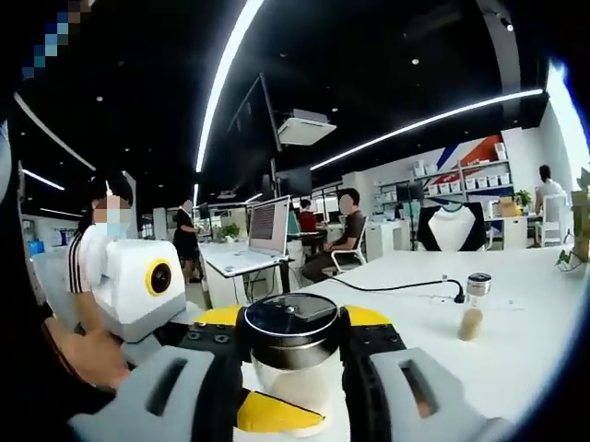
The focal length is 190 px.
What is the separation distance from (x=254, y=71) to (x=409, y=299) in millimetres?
2808

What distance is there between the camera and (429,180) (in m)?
4.292

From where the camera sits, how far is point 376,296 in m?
0.537

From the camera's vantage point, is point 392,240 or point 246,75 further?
point 392,240

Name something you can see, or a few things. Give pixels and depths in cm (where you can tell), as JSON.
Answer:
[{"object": "black cable", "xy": [406, 285]}, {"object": "steel lid", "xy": [290, 324], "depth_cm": 9.2}]

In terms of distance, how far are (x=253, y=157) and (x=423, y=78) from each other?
3.129 metres

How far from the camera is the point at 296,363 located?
81mm

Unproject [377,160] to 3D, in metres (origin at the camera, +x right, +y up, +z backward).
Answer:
(2.770, 1.938, -5.666)

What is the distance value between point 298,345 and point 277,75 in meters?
2.905

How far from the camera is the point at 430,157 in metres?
4.238

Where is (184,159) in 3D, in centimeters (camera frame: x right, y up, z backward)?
(-269.9, 152.8, -419.3)

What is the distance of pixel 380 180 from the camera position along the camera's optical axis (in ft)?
18.689

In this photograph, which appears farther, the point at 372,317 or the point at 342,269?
the point at 342,269

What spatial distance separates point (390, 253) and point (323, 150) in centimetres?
428.1

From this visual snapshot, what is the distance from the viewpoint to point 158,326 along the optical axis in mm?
103

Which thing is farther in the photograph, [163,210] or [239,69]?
[163,210]

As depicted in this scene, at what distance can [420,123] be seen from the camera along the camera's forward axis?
2762 mm

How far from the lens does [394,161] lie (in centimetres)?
521.7
